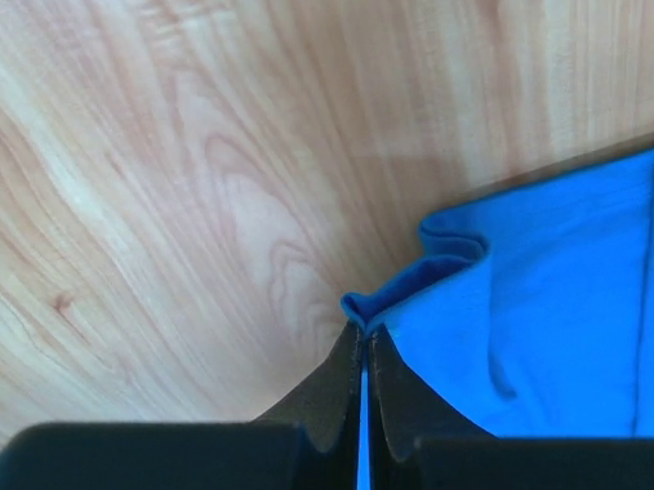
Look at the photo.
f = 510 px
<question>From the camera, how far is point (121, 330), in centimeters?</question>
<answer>19.2 centimetres</answer>
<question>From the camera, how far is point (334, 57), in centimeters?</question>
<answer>13.8 centimetres</answer>
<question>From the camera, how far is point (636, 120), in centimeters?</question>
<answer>15.6 centimetres</answer>
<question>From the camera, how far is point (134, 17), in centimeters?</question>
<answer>12.9 centimetres</answer>
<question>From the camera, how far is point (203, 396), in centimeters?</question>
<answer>22.0 centimetres</answer>
